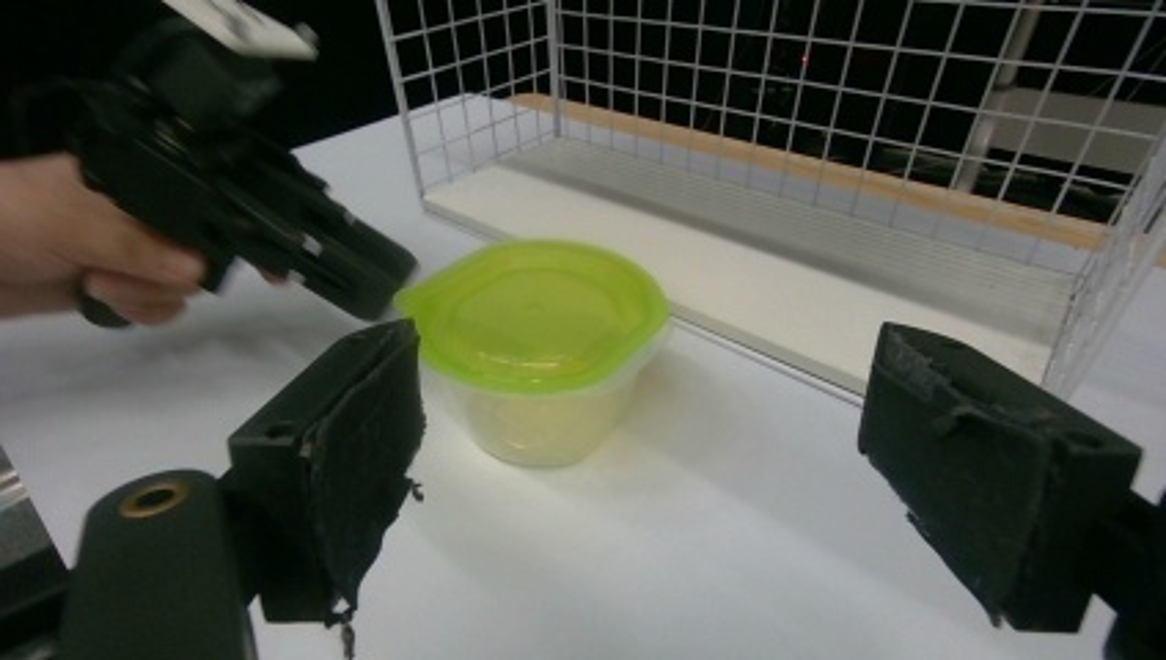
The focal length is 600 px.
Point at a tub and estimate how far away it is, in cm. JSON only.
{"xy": [537, 342], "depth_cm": 23.7}
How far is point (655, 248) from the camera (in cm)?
37.3
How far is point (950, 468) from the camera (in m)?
0.078
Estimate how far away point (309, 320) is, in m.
0.348
